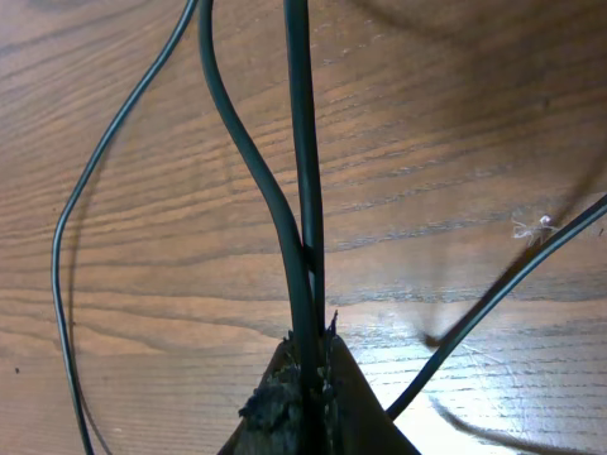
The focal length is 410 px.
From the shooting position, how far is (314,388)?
0.074m

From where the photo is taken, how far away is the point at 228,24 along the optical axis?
0.204m

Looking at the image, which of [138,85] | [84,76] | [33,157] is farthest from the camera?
[33,157]

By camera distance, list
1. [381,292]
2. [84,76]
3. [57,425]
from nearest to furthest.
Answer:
[381,292], [84,76], [57,425]

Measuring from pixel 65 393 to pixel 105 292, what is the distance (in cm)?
9.7

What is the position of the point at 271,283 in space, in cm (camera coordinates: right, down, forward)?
(-1.7, 2.9, 21.1)

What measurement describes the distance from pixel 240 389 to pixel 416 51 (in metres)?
0.192

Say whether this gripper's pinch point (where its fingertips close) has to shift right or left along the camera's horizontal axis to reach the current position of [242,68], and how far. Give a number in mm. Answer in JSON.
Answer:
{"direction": "left", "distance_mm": 30}

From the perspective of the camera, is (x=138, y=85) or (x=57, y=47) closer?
(x=138, y=85)

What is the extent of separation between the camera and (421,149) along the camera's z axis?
172mm

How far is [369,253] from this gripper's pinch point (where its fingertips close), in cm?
10.0

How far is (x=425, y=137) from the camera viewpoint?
6.74 inches

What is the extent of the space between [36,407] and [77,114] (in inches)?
9.02

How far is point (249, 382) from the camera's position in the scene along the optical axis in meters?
0.225

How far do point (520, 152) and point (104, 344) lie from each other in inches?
10.52

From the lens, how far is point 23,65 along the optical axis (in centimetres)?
27.5

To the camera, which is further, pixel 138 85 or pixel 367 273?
pixel 138 85

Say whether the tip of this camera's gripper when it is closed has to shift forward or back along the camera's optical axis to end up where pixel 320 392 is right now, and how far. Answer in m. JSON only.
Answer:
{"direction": "back", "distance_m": 0.024}

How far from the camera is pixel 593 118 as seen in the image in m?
0.146

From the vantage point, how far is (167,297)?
24.3 cm

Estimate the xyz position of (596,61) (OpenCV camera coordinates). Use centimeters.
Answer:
(10.3, -5.9, 14.4)

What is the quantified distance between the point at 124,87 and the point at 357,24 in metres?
0.142

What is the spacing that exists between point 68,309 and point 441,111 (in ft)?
0.887

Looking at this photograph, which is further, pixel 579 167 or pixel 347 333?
pixel 347 333

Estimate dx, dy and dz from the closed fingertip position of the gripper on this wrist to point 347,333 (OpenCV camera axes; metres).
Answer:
(0.022, 0.016, 0.101)

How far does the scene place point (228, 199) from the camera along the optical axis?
8.52 inches

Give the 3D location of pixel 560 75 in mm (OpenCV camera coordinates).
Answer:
(94, -56, 149)
